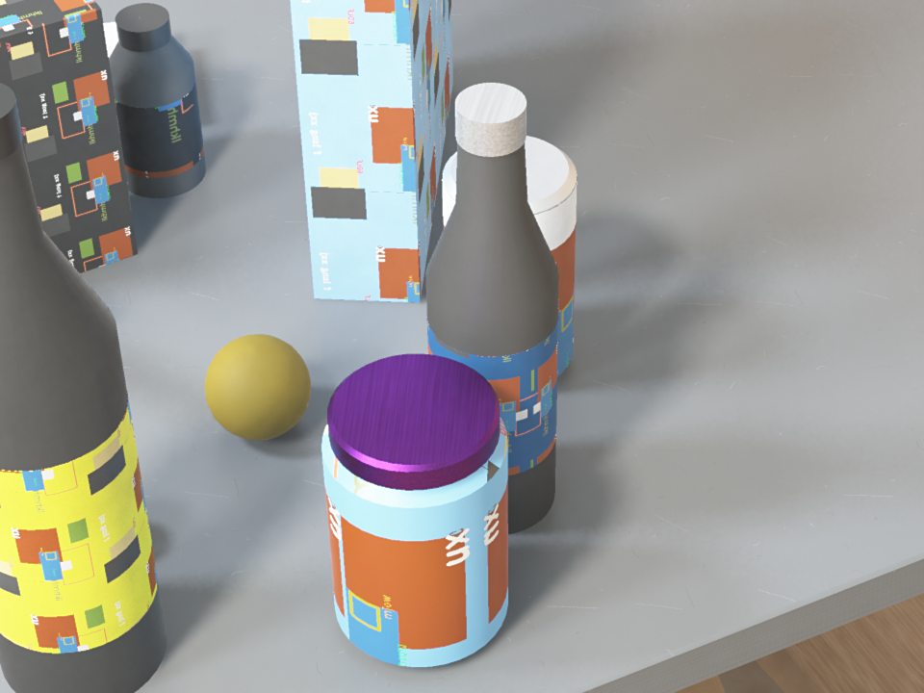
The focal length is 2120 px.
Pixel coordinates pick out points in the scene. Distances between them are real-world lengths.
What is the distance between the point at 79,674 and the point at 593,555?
0.248 meters

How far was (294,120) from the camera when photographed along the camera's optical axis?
128.6cm

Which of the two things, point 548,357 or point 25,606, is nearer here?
point 25,606

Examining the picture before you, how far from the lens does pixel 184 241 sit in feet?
3.933

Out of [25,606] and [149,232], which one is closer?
[25,606]

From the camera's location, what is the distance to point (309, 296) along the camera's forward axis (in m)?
1.160

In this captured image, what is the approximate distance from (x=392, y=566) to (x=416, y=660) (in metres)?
0.061

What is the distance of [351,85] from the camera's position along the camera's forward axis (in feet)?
3.488

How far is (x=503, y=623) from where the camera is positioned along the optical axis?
98.0 centimetres

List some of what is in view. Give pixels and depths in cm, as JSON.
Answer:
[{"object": "bottle", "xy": [500, 291], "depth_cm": 92.7}, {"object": "jar", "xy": [417, 509], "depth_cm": 88.7}]

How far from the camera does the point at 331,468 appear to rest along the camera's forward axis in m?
0.904

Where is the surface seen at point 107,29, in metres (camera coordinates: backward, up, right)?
(-1.311, 0.196, -0.219)

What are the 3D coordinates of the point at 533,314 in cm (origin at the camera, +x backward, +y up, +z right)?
(-93.8, 1.4, 3.2)

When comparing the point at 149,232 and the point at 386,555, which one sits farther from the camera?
the point at 149,232

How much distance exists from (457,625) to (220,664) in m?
0.112

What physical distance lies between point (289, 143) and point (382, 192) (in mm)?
178

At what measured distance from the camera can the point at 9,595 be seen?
2.954 feet

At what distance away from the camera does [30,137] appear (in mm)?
1108
